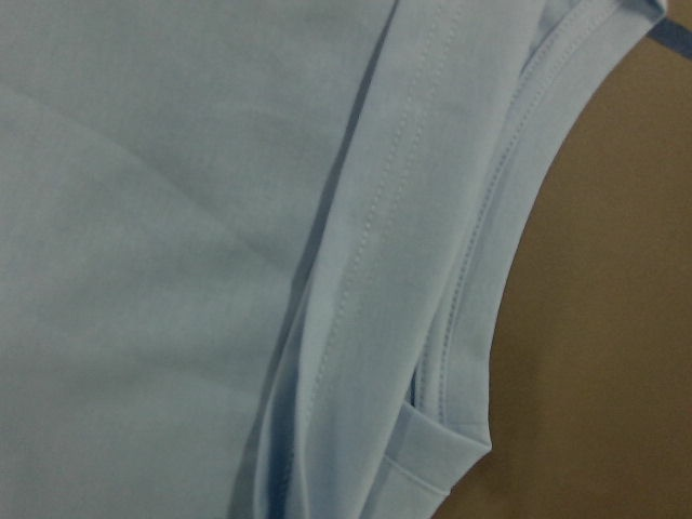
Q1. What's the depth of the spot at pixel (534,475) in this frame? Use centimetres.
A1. 16.5

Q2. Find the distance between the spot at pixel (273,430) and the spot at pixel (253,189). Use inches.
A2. 2.8

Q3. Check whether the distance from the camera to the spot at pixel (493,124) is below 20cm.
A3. Yes

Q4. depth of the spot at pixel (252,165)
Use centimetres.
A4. 14.9

